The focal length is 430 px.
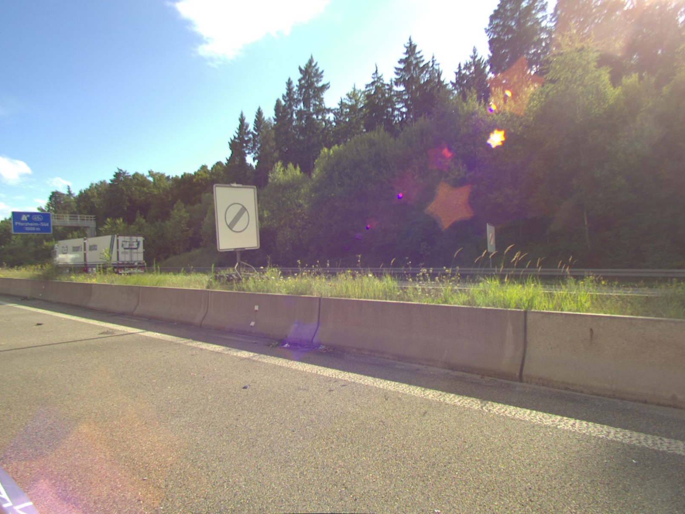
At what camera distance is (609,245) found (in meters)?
23.5

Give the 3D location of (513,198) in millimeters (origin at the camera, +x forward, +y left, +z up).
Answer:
(24933, -9831, 3298)

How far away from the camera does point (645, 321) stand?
466cm

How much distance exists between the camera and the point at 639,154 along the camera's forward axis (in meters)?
21.8

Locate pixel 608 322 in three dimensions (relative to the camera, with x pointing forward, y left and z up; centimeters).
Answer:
(484, -294, -70)

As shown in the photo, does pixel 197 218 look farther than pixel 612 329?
Yes

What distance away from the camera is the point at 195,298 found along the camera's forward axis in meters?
10.1

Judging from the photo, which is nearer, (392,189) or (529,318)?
(529,318)

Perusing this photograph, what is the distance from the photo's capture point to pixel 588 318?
506 centimetres

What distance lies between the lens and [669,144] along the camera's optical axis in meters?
21.8

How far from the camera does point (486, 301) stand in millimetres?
6089

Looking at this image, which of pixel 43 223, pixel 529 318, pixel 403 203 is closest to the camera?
pixel 529 318

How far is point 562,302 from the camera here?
5640mm

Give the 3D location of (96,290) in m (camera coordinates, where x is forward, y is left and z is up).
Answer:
(13.95, 8.20, -1.08)

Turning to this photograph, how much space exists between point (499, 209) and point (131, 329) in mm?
24366

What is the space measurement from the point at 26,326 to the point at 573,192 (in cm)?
2584

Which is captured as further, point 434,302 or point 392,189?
point 392,189

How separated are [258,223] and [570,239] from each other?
2155 centimetres

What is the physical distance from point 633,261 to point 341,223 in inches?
739

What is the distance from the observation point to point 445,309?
6.12 metres

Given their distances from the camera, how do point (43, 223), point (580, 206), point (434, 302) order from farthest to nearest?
point (43, 223), point (580, 206), point (434, 302)

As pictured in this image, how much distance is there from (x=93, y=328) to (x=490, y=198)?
25166 mm

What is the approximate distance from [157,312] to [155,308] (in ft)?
0.75
